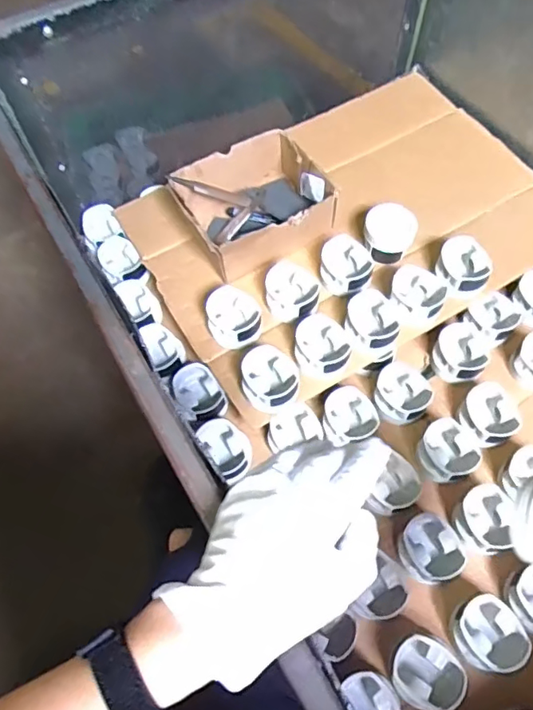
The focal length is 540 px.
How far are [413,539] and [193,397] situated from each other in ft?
1.133

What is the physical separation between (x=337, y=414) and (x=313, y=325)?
0.416ft

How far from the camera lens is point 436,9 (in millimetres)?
928

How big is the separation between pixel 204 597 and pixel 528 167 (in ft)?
2.931

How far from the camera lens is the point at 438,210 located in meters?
0.895

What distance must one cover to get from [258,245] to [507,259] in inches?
15.40

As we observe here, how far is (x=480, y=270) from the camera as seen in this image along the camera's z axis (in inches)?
30.67

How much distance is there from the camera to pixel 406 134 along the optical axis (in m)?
0.950

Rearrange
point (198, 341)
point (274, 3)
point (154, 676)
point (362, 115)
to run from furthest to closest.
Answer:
1. point (274, 3)
2. point (362, 115)
3. point (198, 341)
4. point (154, 676)

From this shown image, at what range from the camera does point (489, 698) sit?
24.45 inches

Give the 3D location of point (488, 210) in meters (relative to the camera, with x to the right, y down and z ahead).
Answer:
(0.362, -0.236, 0.888)

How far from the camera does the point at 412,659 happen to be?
2.045 feet

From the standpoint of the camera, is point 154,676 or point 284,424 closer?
point 154,676

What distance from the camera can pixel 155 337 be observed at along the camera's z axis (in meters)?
0.811

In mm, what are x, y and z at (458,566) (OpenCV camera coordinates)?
(226, 250, 642)

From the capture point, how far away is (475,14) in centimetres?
87.2

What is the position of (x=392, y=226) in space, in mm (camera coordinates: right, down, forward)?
(186, -191, 807)

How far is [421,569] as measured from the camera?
65.3 centimetres

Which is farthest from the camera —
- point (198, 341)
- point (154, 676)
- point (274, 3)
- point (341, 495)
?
point (274, 3)

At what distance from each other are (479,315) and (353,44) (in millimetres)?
1379

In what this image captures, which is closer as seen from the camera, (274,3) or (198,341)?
(198,341)

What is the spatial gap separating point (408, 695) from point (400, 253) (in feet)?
1.871
